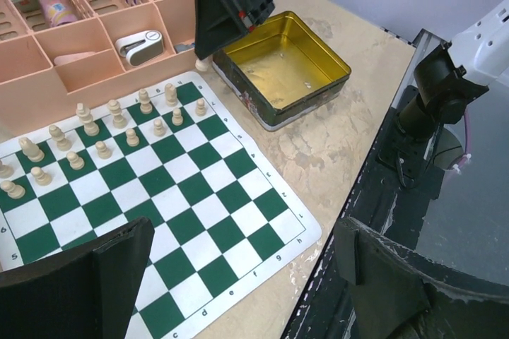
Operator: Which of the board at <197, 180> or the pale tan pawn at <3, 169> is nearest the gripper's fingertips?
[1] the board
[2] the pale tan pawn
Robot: [1] the board
